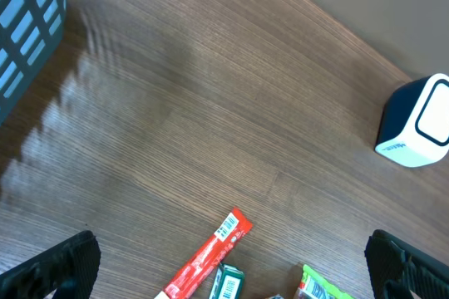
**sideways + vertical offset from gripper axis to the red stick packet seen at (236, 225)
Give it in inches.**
0.1 inches right, 6.2 inches down

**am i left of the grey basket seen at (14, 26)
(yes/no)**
No

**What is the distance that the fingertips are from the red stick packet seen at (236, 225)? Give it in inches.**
9.7 inches

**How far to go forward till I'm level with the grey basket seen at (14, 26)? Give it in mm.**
148 millimeters

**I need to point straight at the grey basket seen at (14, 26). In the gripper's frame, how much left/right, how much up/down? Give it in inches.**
6.4 inches left, 2.7 inches up

